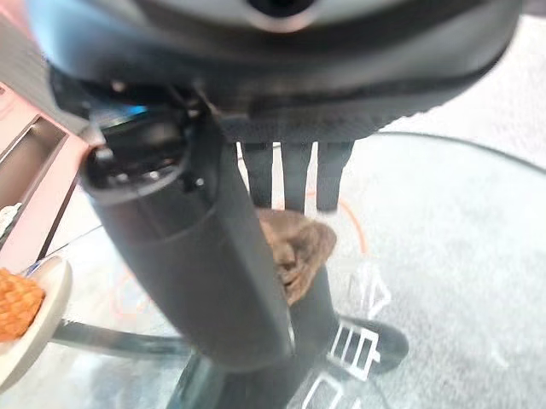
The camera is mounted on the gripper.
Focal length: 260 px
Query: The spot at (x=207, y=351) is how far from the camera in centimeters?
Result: 7 cm
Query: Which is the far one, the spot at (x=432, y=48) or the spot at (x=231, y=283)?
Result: the spot at (x=231, y=283)
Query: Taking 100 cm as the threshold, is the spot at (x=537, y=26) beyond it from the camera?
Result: no
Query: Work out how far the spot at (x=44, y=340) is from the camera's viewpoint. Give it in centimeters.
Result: 30 cm
